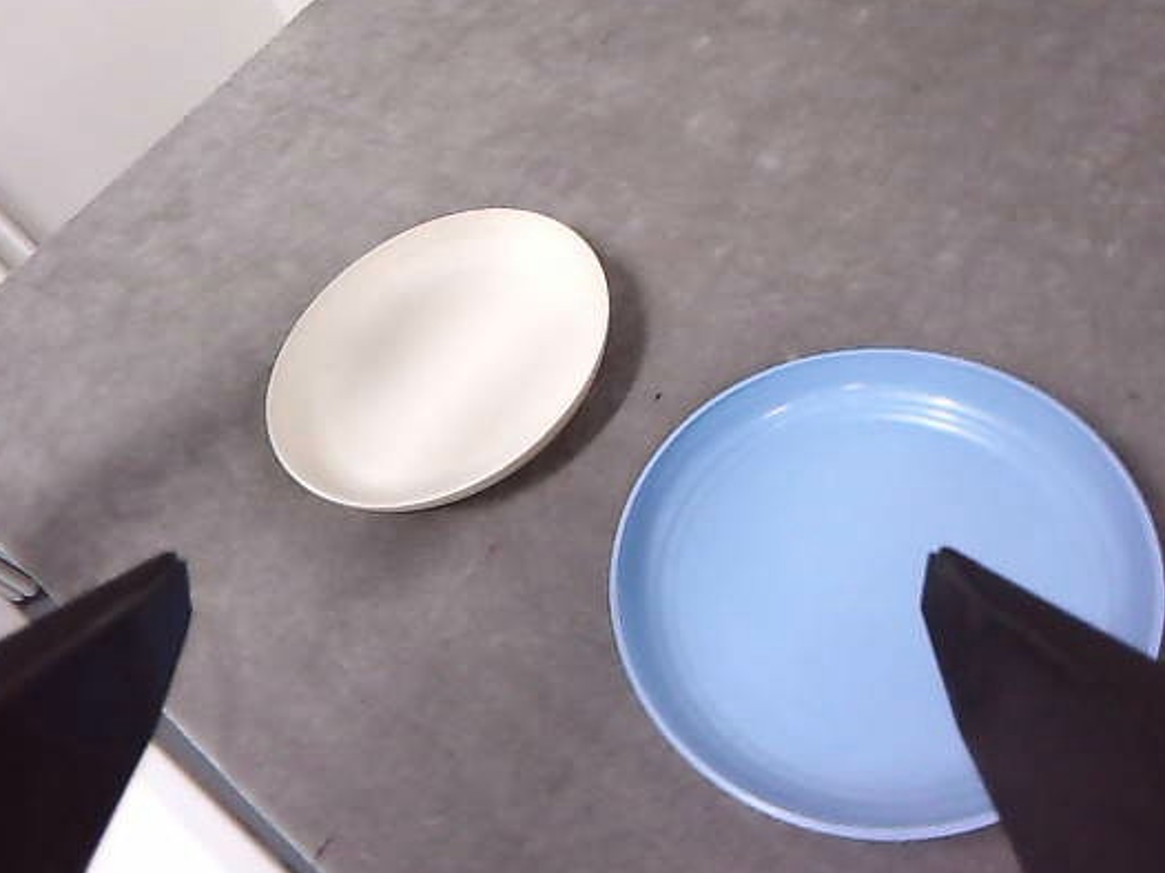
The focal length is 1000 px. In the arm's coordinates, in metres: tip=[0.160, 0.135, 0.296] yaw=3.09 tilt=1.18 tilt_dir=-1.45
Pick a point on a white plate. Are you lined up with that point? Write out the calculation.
White plate: pixel (439, 360)
Spot straight below the gripper: below the image
Gap right in the image ≈ -0.172 m
Gap up in the image ≈ 0.318 m
Image right, in the arm's axes = (cos(yaw), sin(yaw)) = (cos(3.09), sin(3.09)) = (-0.999, 0.052)
Image up, in the arm's axes = (-sin(yaw), cos(yaw)) = (-0.052, -0.999)
Move = gap right * image right + gap up * image up = -0.172 * (-0.999, 0.052) + 0.318 * (-0.052, -0.999) = (0.155, -0.327) m
Goal = tip + move = (0.160, 0.135) + (0.155, -0.327) = (0.315, -0.192) m
Distance to move = sqrt(0.155^2 + (-0.327)^2) = 0.362 m
Lined up (within 0.02 m)? 0.362 >= 0.02, so no
